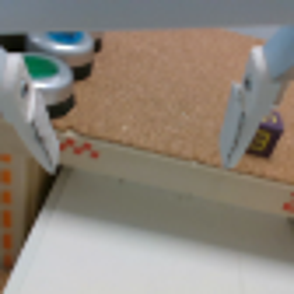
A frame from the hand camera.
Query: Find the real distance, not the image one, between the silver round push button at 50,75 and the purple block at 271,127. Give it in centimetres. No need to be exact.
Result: The 3D distance between the silver round push button at 50,75 and the purple block at 271,127 comes to 21 centimetres.
